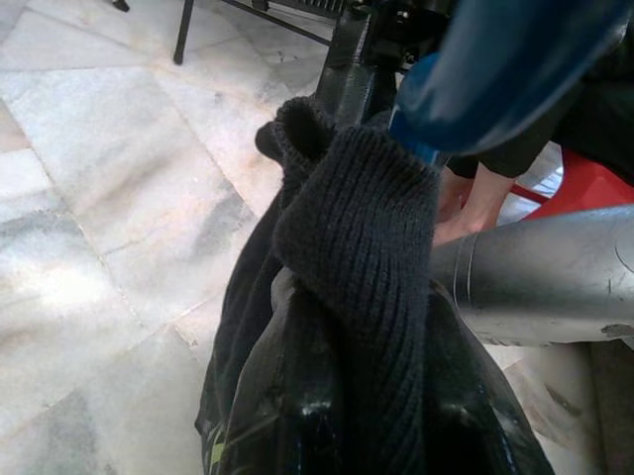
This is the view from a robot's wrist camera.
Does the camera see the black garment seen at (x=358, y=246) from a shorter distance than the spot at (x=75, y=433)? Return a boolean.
true
